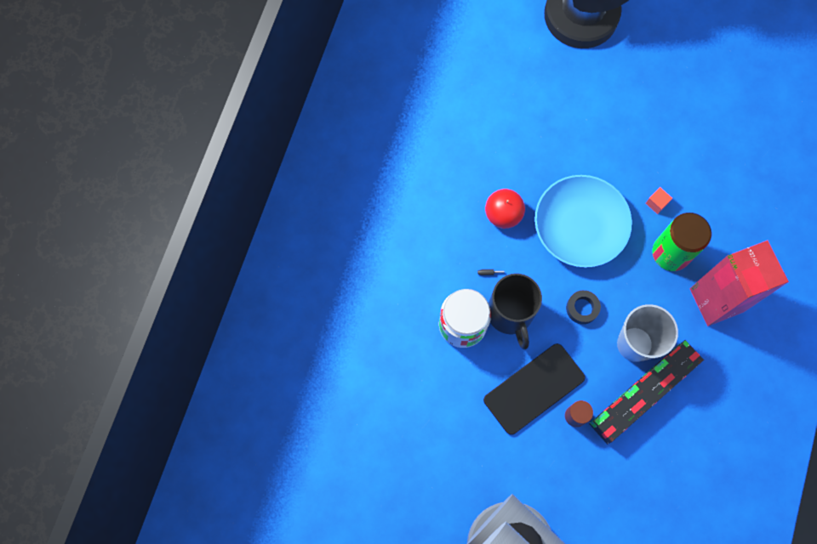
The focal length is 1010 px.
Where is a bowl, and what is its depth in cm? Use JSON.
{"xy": [583, 221], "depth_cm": 170.9}
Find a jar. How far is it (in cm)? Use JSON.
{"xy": [465, 318], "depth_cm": 156.4}
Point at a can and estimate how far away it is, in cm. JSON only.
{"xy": [682, 241], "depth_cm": 157.8}
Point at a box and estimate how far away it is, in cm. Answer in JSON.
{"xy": [739, 283], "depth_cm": 148.8}
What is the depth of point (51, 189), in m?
2.48
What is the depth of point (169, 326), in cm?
138.1
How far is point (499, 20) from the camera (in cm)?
181.1
